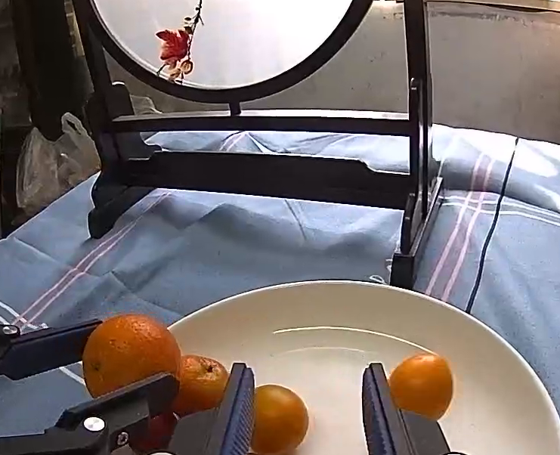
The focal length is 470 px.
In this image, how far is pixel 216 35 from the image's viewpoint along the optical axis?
0.39m

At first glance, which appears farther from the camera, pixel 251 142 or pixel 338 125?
pixel 251 142

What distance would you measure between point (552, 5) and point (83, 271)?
37.37 inches

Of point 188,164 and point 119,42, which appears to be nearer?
point 119,42

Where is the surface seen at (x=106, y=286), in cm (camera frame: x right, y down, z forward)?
(-15.1, 4.9, 38.5)

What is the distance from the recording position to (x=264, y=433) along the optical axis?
21.6 centimetres

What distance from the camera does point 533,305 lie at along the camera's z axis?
11.78 inches

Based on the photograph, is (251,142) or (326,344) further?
(251,142)

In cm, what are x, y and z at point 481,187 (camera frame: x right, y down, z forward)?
(20.5, -4.3, 44.5)

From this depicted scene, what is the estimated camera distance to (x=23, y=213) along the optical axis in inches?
49.14

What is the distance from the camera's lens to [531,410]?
19.9 cm

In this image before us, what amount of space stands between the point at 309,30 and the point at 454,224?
213 millimetres

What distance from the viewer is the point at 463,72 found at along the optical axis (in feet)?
3.08

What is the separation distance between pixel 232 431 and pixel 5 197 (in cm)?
189.6

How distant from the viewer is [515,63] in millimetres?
868

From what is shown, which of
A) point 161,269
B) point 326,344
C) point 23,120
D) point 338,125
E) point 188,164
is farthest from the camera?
point 23,120

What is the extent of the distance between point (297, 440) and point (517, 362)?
125 mm

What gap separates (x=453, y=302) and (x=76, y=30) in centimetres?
115.1

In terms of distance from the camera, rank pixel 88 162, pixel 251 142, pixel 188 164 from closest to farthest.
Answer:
1. pixel 188 164
2. pixel 251 142
3. pixel 88 162

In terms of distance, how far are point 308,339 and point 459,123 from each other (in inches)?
34.21

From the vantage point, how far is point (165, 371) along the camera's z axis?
0.581 feet

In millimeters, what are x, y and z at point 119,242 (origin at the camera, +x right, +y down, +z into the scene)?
(-165, 14, 459)

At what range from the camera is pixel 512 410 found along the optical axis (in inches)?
8.22
